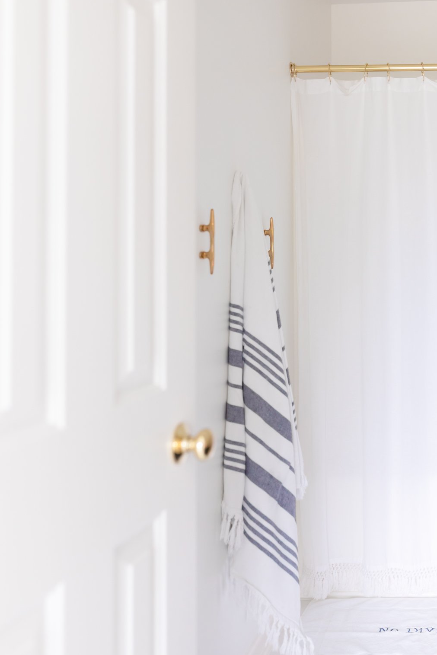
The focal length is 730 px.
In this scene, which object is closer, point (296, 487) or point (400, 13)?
point (296, 487)

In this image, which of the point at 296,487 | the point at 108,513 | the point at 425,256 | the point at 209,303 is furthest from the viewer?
the point at 425,256

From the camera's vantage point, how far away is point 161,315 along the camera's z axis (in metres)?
0.99

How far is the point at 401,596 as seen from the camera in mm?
2685

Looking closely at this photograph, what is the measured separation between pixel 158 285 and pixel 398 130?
6.02ft

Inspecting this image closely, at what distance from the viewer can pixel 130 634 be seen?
90cm

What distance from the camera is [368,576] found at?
2634 millimetres

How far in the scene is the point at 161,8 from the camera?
0.99 m

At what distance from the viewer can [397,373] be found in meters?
2.58

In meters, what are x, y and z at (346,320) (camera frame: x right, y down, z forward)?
(0.46, -0.02, 2.61)

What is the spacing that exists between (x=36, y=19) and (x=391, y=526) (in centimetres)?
228

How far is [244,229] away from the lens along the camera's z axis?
6.40 ft

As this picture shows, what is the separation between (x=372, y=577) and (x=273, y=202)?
1.38 m

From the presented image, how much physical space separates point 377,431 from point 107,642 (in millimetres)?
1890

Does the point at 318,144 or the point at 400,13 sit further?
the point at 400,13

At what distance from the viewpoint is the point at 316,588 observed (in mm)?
2616

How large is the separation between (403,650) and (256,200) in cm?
149

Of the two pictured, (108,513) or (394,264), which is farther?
(394,264)

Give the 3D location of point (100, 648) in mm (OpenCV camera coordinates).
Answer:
(-131, 359, 824)

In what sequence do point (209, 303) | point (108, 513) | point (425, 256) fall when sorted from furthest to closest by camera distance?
point (425, 256)
point (209, 303)
point (108, 513)

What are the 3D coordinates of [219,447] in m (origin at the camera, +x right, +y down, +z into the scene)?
(0.00, 0.31, 1.90)

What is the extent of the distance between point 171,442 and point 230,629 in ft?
3.90

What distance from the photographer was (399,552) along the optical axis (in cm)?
261
